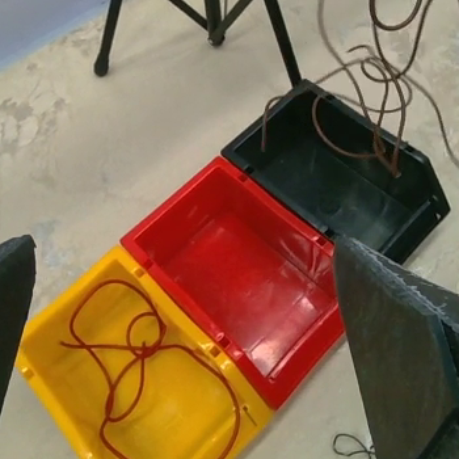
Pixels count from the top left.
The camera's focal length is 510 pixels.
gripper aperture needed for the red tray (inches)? 4.6
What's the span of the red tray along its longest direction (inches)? 7.2
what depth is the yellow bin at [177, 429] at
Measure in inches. 16.4
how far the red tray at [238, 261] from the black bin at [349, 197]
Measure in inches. 5.2
